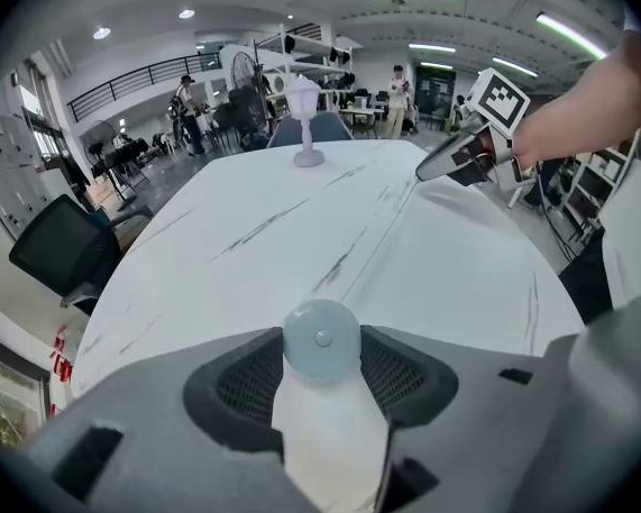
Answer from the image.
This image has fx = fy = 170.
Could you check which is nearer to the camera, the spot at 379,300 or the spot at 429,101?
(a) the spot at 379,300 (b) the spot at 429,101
(a)
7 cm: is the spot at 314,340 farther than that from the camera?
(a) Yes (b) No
(a)
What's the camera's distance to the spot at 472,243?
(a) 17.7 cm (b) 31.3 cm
(a)
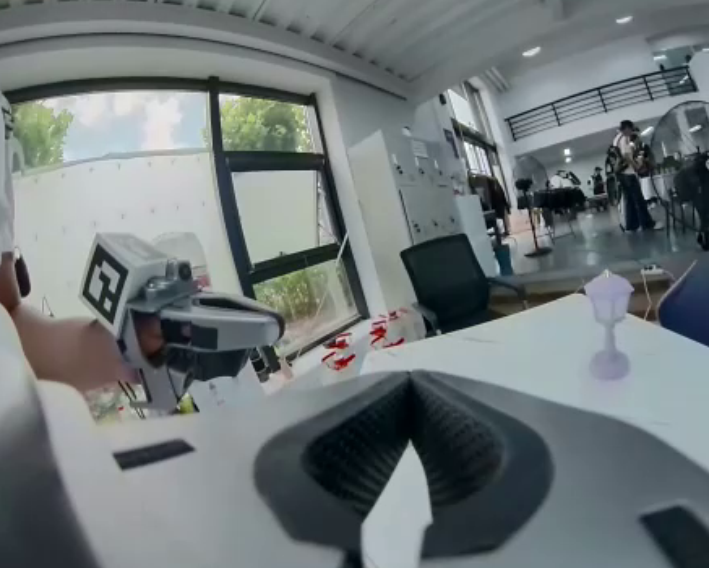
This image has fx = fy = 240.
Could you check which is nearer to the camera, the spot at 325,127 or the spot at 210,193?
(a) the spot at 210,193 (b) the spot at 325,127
(a)
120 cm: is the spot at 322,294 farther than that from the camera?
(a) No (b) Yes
(b)
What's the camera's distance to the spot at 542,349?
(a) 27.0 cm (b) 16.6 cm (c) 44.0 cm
(c)
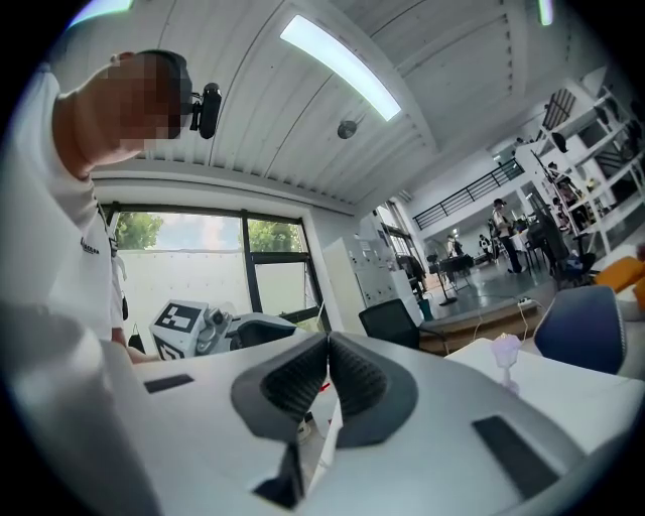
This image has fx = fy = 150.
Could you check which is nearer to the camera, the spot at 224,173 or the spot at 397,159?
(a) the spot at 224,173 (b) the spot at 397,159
(a)
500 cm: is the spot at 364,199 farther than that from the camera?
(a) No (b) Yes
(a)
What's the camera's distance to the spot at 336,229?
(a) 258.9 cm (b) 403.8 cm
(a)
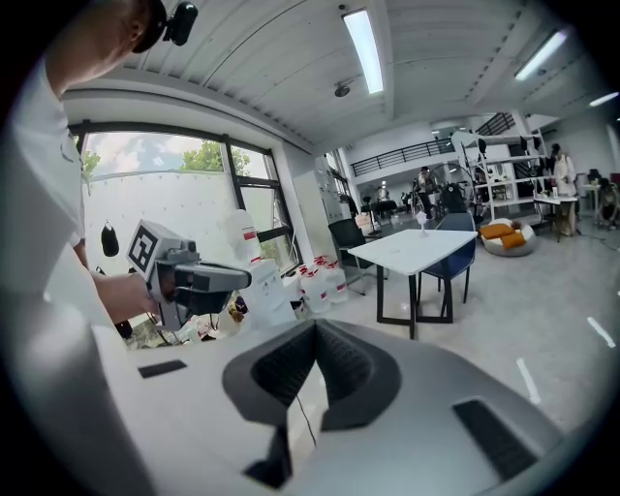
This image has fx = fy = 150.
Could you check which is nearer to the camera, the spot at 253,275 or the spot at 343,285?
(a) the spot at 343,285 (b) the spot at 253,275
(b)
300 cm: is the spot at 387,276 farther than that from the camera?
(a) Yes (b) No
(b)
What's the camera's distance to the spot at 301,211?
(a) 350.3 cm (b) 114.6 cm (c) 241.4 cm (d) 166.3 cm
(c)
